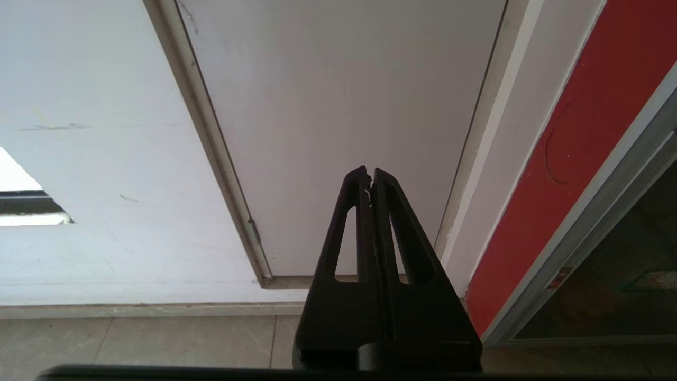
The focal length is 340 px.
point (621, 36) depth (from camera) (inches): 17.9
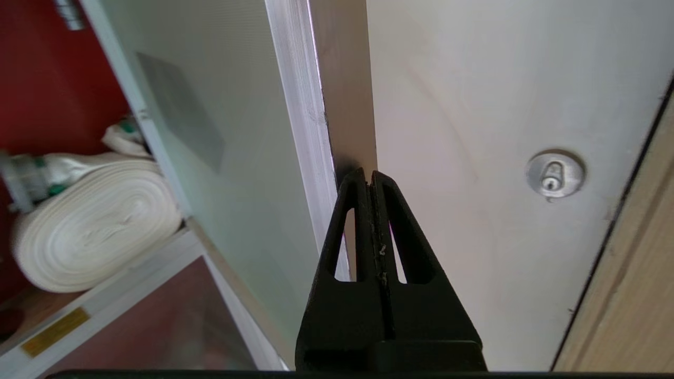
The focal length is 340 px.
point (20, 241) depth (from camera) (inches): 21.2
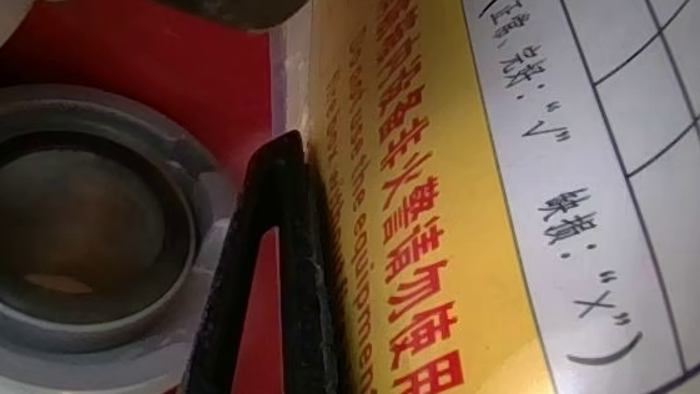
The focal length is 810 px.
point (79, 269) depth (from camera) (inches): 8.7
